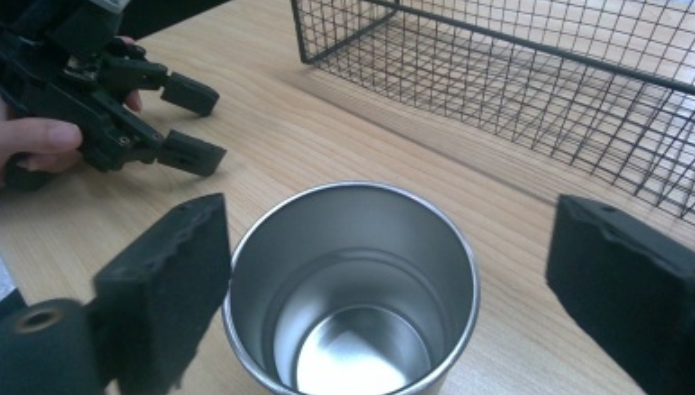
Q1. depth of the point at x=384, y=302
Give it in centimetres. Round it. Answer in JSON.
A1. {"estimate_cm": 19}

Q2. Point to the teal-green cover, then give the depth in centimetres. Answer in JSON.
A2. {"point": null, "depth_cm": null}

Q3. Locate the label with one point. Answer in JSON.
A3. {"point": null}

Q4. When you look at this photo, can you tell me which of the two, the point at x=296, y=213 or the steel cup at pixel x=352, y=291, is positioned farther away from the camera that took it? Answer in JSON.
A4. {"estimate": "steel cup at pixel x=352, y=291"}

